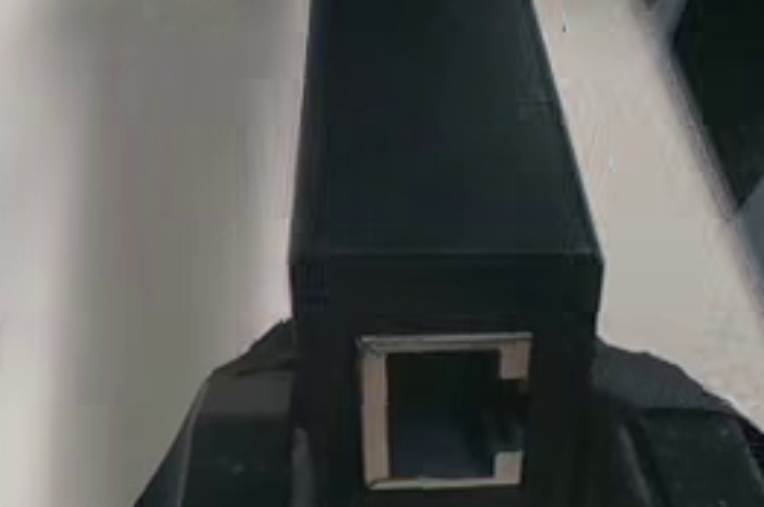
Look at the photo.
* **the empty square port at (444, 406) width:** 0.011 metres
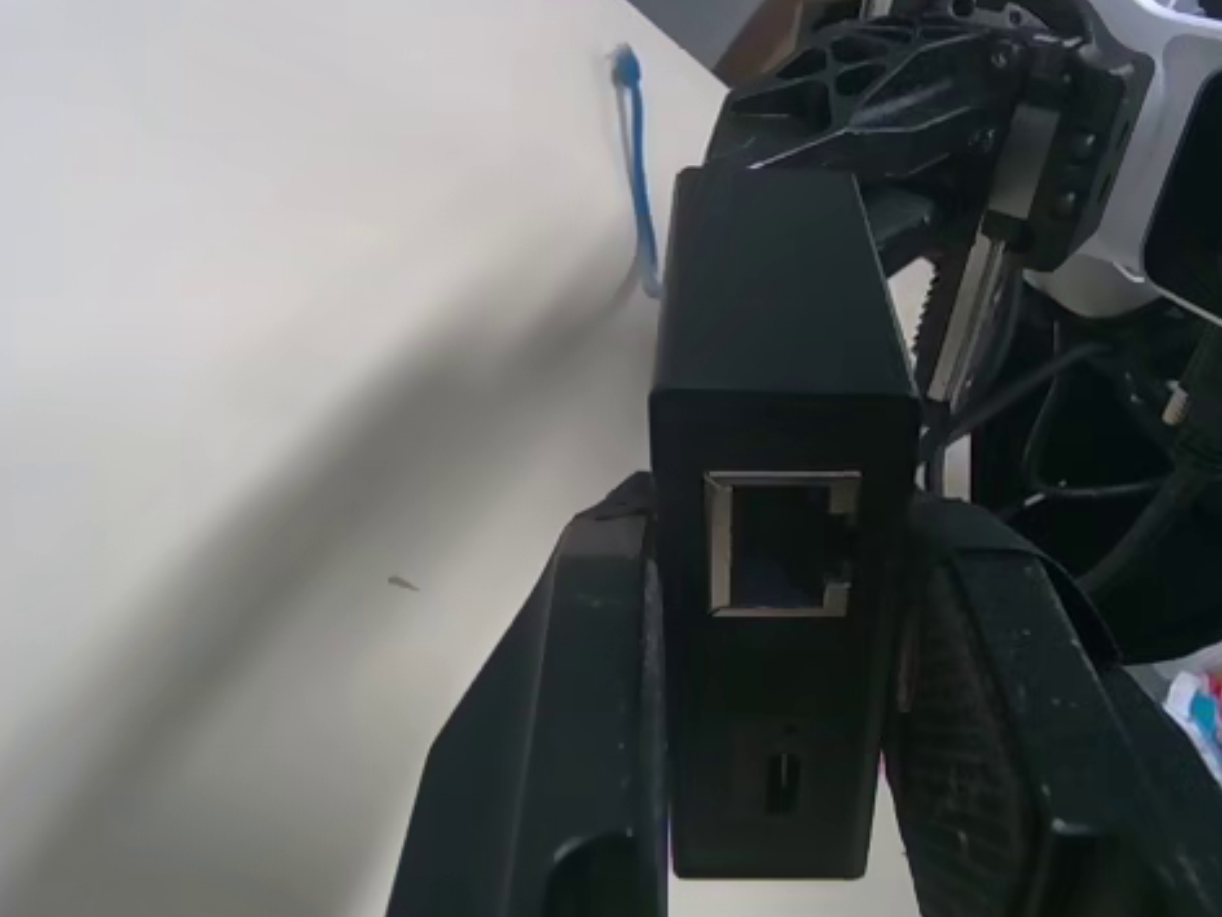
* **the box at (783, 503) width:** 0.019 metres
